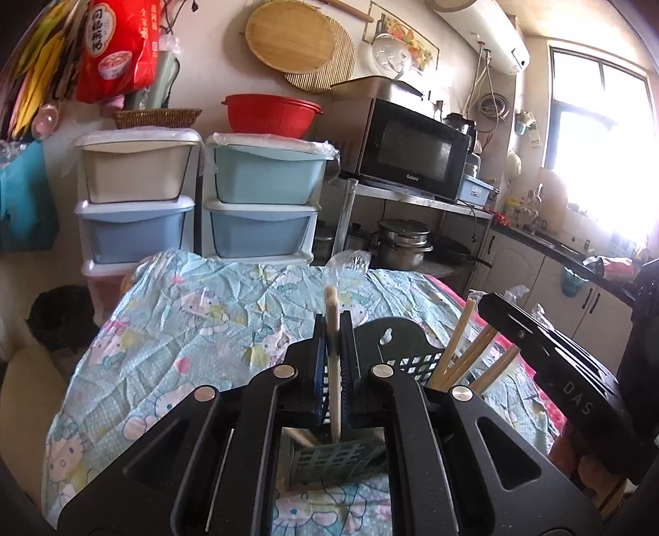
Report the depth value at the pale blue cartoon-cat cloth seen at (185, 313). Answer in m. 0.365 m.
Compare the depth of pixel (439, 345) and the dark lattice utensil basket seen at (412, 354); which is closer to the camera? The dark lattice utensil basket seen at (412, 354).
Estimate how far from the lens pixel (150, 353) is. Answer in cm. 26.7 cm.
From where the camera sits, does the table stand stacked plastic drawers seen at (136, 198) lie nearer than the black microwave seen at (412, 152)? Yes.
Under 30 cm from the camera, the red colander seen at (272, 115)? No.
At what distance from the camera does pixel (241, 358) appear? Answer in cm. 31.5 cm.
